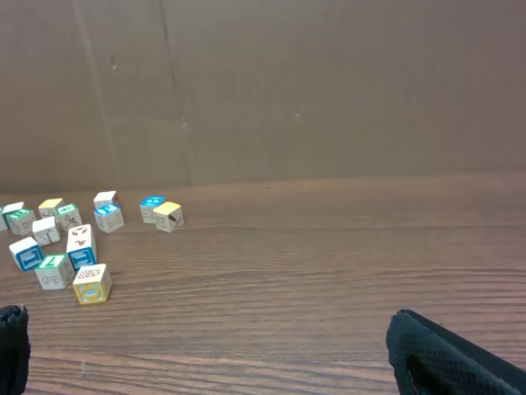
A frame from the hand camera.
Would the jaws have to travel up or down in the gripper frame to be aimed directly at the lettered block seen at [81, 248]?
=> down
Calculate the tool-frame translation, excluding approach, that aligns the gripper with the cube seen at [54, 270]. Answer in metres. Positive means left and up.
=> 0.191, -0.177
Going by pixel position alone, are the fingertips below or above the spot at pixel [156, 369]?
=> above
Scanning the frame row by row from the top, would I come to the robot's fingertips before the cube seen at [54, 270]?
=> no
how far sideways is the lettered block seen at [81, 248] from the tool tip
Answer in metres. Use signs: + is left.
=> 0.171
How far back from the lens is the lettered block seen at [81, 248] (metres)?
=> 0.441
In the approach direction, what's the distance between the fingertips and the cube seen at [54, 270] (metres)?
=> 0.264
